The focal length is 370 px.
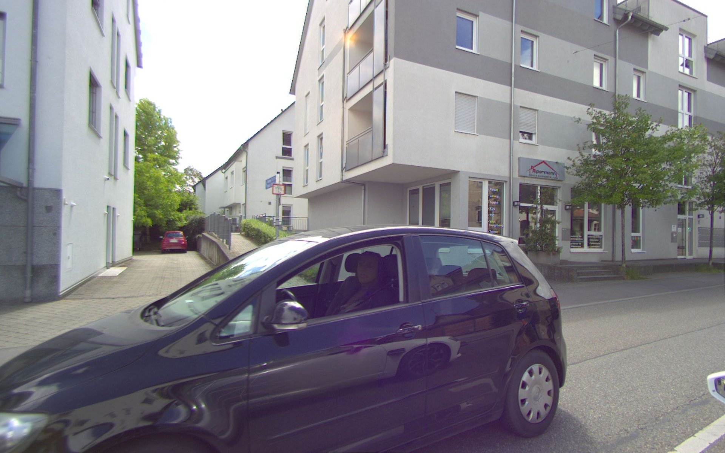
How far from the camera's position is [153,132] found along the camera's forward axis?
35.1 m

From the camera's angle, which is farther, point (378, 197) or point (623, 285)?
point (378, 197)

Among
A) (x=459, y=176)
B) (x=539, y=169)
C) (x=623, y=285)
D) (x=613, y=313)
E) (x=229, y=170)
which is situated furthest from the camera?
(x=229, y=170)

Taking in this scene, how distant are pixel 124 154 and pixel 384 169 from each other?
13111mm

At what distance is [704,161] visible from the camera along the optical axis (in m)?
17.4

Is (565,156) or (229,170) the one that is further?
(229,170)

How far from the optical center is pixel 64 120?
864 cm

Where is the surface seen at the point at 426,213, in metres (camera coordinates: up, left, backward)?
(0.73, -2.86, -17.47)

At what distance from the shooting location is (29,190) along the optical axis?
802cm

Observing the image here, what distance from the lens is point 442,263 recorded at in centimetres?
268

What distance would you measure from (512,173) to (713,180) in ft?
33.2

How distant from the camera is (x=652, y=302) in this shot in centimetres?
851

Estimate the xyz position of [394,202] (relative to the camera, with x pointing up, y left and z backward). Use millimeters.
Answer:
(1167, -1289, -16727)

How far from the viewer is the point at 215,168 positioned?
4433 centimetres

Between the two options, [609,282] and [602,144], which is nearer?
[609,282]

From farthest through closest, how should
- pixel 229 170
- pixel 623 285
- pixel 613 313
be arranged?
pixel 229 170 → pixel 623 285 → pixel 613 313

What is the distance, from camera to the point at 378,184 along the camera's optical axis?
16.4 meters

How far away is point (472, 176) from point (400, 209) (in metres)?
4.04

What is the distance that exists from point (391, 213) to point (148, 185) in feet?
73.7

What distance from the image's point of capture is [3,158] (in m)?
7.92

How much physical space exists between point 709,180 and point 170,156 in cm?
3979

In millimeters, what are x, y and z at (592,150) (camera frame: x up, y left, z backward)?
(3405, -10232, -16756)

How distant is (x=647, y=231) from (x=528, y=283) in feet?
64.8
